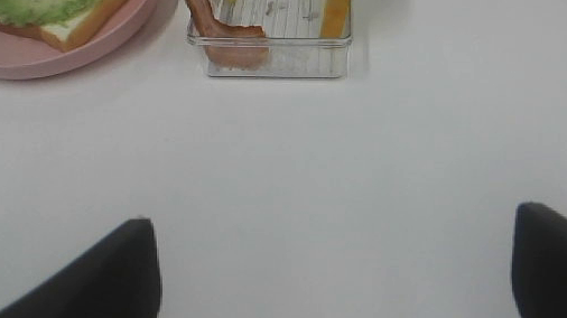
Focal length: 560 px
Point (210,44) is 41 millimetres above the table.
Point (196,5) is 60 millimetres above the table.
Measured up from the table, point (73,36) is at 19 millimetres.
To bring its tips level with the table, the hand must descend 238 millimetres.
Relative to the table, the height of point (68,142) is 0 millimetres.
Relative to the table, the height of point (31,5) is 28 millimetres.
